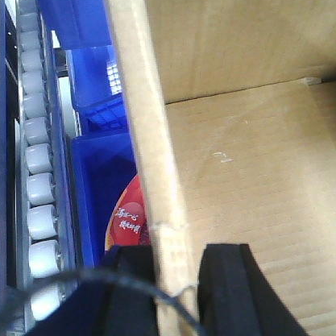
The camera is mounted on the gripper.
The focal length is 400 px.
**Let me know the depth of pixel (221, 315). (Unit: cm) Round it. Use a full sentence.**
Measured from the camera, pixel (221, 315) is 8 centimeters away.

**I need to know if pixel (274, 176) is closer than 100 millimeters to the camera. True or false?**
false

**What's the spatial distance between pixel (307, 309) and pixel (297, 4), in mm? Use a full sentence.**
The distance from pixel (307, 309) to pixel (297, 4) is 206 millimeters.

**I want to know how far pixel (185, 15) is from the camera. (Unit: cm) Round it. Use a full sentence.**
From the viewpoint of this photo, pixel (185, 15) is 23 centimeters away.

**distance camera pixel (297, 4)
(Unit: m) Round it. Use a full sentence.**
The distance from the camera to pixel (297, 4) is 0.25 meters.

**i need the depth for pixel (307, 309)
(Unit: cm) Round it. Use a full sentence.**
Pixel (307, 309) sits 28 centimeters from the camera.

